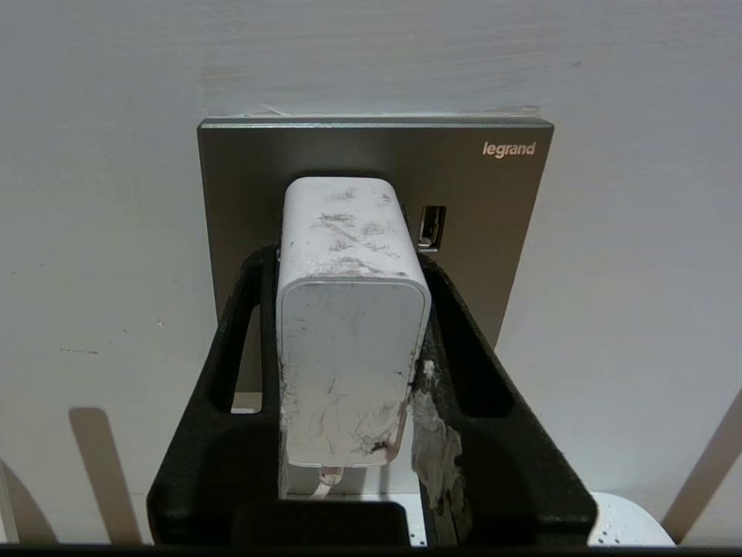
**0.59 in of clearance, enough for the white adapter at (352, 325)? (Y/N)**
N

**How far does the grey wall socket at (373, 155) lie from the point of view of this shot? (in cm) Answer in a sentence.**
The z-distance from the camera to the grey wall socket at (373, 155) is 12.0 cm.

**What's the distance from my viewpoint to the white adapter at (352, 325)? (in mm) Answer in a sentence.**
From the lens, the white adapter at (352, 325) is about 101 mm away.

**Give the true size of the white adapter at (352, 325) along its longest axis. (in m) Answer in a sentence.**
Measured along its longest side, the white adapter at (352, 325) is about 0.071 m.

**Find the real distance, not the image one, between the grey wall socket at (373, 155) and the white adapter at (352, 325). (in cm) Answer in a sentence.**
In the real scene, the grey wall socket at (373, 155) and the white adapter at (352, 325) are separated by 4.4 cm, point to point.

